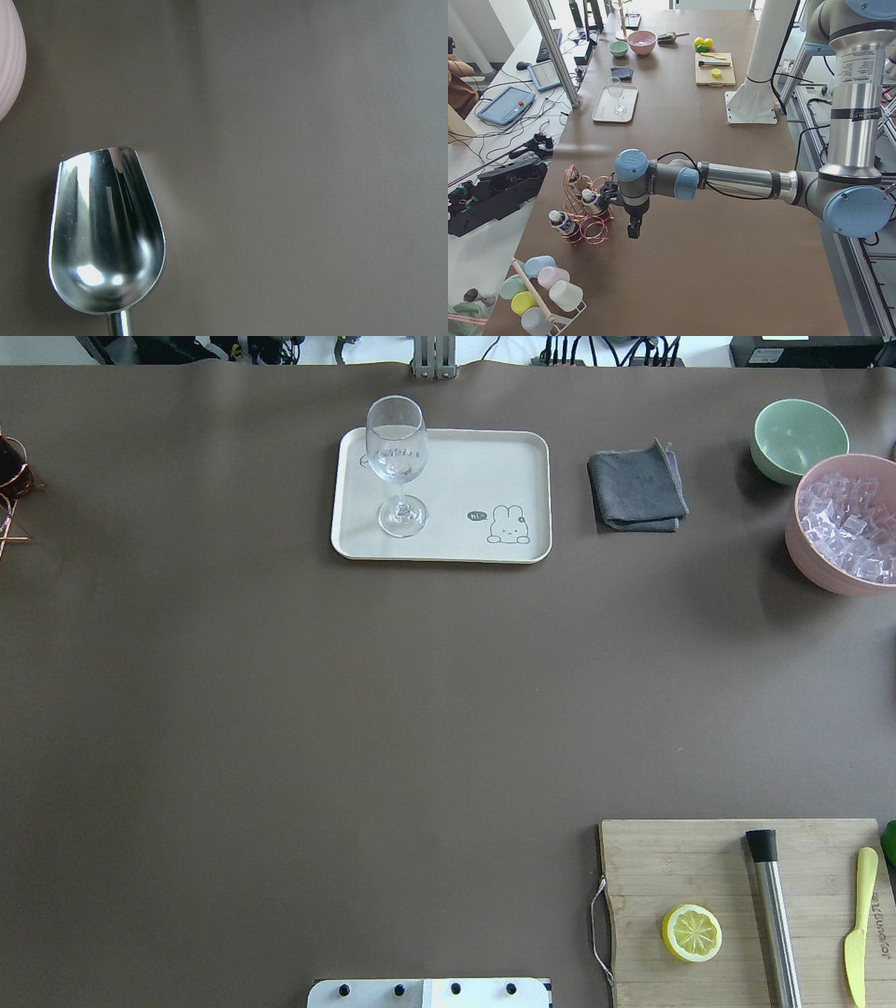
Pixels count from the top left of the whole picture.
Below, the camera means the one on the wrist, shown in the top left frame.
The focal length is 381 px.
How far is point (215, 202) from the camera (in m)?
0.357
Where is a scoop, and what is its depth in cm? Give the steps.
Position in the image: (107, 246)
Endpoints: (49, 270), (162, 270)
Size in pixels = 162 - 49 = 113 px
Real size ≈ 9.2 cm
Distance from the camera = focal length · real size / size in pixels = 381 · 9.2 / 113 = 31.0 cm
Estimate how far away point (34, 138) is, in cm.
35.7
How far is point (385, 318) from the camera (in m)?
0.356
